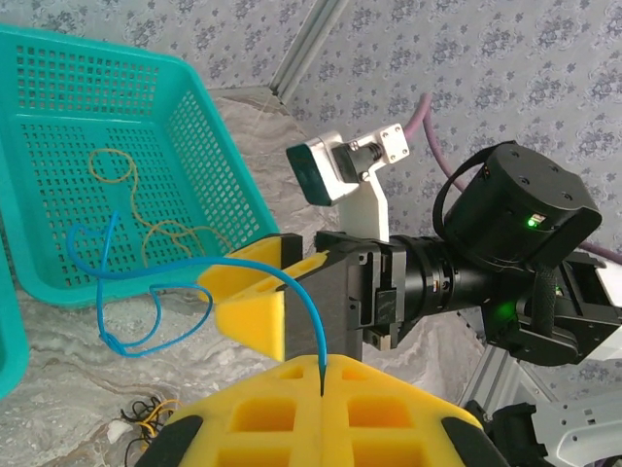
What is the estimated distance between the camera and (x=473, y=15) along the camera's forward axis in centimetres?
64.0

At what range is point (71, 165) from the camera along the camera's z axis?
0.48 m

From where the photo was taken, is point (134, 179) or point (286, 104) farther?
point (286, 104)

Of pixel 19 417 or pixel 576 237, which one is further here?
pixel 19 417

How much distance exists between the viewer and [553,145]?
24.86 inches

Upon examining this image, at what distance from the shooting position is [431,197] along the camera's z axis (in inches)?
31.21

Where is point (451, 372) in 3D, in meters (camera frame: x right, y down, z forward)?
(0.234, 0.237, 0.653)

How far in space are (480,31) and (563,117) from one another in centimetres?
19.9

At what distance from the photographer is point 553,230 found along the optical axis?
21.5 cm

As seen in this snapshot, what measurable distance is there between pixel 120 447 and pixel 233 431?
1.242ft

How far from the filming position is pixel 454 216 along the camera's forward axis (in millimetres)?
240

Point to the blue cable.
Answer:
(320, 342)

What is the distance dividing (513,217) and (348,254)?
0.10 meters

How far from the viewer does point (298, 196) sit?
0.70 meters

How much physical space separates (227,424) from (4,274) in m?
0.32

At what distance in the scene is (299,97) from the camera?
35.78 inches

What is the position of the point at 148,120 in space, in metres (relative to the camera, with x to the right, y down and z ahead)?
(-0.262, -0.178, 0.593)

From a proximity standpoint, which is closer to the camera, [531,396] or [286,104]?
[531,396]
